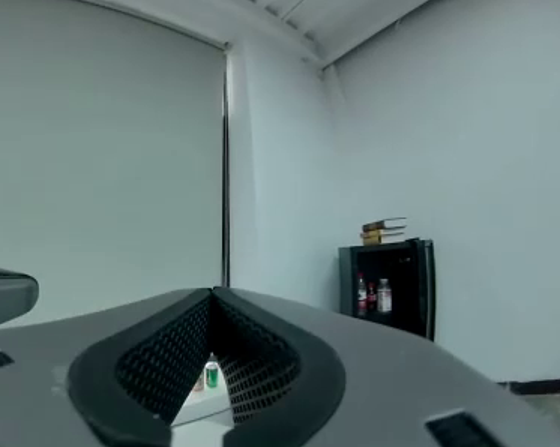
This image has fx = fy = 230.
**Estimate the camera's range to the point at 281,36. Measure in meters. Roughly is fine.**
1.5 m

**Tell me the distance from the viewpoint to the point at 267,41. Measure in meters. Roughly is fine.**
1.5 m

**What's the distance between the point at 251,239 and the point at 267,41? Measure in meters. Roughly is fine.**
1.6 m

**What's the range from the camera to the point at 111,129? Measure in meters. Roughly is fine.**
0.8 m

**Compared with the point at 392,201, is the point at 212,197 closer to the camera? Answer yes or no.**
Yes

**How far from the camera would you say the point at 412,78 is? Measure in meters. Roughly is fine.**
1.5 m

